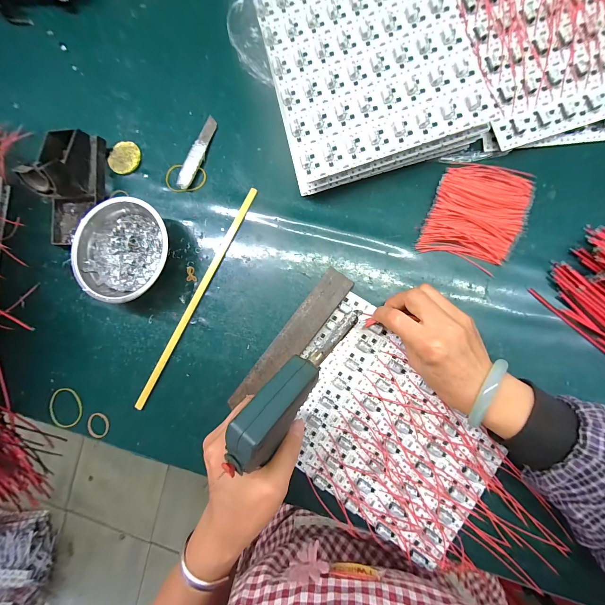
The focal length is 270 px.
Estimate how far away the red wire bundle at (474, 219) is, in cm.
30.0
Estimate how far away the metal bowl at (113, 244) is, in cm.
33.9
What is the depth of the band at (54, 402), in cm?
35.2
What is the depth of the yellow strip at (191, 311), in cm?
34.2
